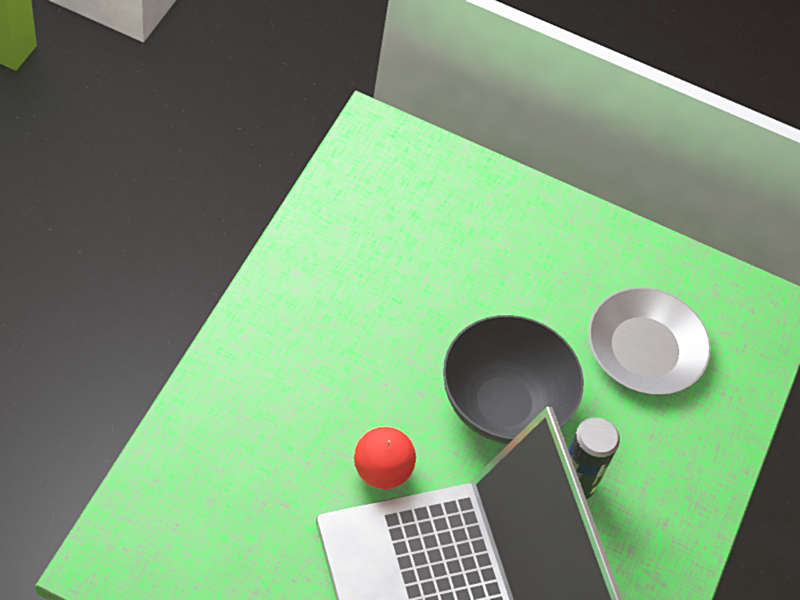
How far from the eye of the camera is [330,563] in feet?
6.11

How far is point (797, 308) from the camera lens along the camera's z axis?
215.3 cm

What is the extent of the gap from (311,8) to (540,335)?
1.74 metres

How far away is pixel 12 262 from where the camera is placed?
310.6 centimetres

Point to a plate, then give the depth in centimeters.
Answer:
[649, 340], 209.2 centimeters

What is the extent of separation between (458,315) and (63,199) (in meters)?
1.38

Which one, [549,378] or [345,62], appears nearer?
[549,378]

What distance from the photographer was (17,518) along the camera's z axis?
2.82 m

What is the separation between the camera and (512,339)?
2.03 metres

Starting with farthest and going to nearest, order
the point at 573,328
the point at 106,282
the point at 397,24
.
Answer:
the point at 106,282 → the point at 397,24 → the point at 573,328

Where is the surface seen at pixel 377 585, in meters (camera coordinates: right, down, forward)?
(-0.027, 0.341, 1.853)

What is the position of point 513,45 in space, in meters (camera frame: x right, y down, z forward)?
(0.163, -0.366, 2.226)

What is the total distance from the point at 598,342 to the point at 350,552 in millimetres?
453

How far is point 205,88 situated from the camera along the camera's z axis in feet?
11.15

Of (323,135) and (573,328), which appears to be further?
(323,135)

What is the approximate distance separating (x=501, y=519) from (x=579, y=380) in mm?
216

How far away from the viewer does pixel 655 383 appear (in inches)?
80.70

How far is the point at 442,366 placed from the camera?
80.24 inches
